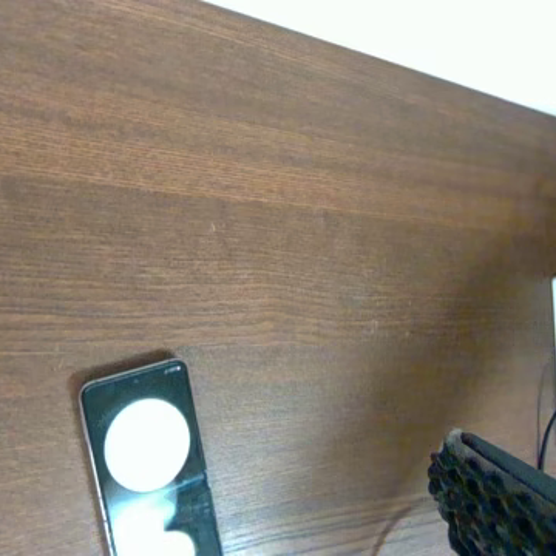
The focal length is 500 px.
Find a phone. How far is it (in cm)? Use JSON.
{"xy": [136, 403], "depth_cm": 31.4}
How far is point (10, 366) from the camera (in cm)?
28.8
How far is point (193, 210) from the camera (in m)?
0.35
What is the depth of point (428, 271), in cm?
46.0
